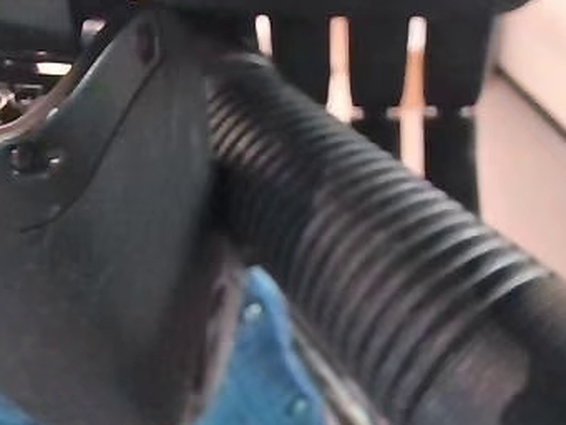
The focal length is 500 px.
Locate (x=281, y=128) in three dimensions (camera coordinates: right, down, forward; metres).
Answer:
(0.000, -0.014, 0.082)

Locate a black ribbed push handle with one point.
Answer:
[445, 307]

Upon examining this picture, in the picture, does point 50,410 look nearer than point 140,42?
No

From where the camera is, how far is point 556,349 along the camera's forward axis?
0.191ft

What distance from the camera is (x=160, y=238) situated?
74 mm

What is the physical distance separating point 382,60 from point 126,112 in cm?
6.5

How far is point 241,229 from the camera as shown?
3.33 inches

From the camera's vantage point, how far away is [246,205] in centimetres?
8.2

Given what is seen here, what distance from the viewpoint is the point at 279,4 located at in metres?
0.065

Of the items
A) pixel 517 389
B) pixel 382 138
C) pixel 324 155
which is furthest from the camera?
pixel 382 138

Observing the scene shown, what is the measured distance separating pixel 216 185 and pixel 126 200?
0.020 m

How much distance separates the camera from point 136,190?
6.8cm

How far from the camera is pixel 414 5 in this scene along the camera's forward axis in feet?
0.228

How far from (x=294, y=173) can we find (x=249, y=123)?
0.014 meters

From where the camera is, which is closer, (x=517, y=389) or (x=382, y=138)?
(x=517, y=389)

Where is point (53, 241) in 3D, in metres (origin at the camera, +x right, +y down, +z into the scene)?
(-0.028, 0.003, 0.063)

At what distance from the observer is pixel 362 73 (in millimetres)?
106
